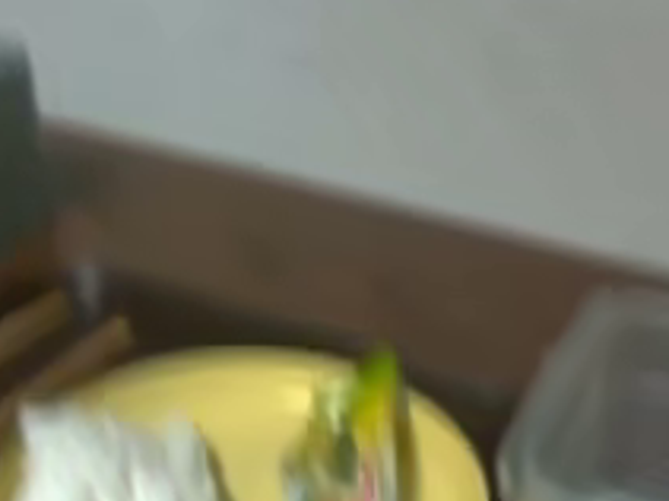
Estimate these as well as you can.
Need depth of the point at [84, 14] from the camera. In millimetres, please. Just the number.

748

What's the distance to the point at [172, 429] from the camera position? In millimetres, please. Just the number.

430

Can you tell me whether the point at [264, 261] or the point at [49, 58] is closer to the camera?

point at [264, 261]

From where this photo was taken, how far away is the point at [344, 4]? In millimetres, please. Just the number.

652

